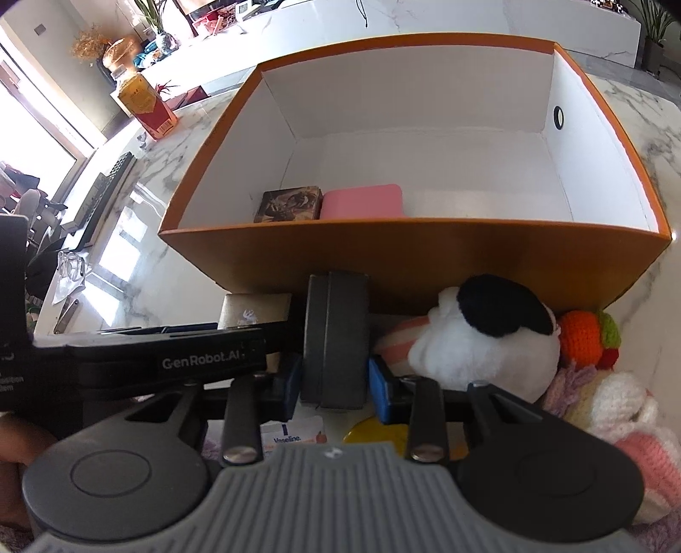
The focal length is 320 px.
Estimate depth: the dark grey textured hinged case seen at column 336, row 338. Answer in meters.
around 0.138 m
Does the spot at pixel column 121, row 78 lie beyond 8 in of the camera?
yep
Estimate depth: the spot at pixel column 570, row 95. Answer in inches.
around 7.1 in
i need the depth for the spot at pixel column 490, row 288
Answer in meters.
around 0.132 m
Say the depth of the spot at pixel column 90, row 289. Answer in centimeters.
around 38.0 cm
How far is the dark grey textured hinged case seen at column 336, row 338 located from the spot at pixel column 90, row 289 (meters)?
around 0.446 m
